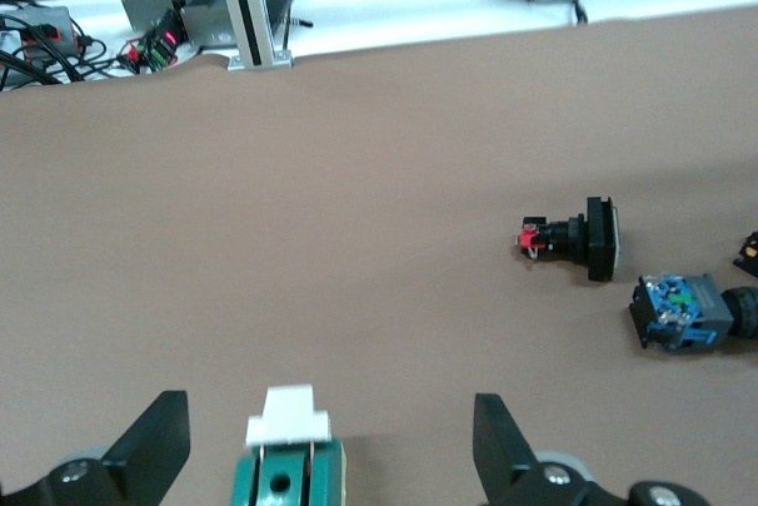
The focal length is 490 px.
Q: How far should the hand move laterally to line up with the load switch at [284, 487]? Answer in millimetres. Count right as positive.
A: -22
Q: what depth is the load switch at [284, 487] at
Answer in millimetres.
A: 204
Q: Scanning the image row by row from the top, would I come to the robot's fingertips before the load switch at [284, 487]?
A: yes
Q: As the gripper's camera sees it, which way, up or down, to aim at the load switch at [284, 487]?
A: down
